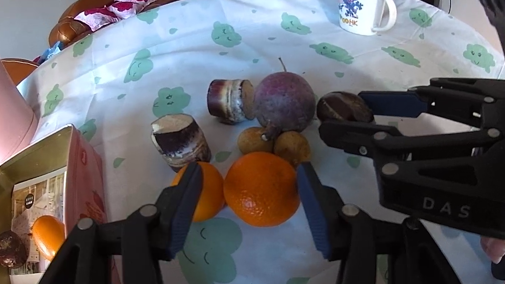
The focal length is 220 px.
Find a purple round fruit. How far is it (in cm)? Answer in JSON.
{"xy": [284, 101], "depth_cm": 15.5}
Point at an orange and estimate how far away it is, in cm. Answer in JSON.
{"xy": [260, 188], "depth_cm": 11.1}
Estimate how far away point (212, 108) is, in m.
0.194
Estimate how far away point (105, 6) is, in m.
2.095
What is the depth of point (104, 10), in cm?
187.2
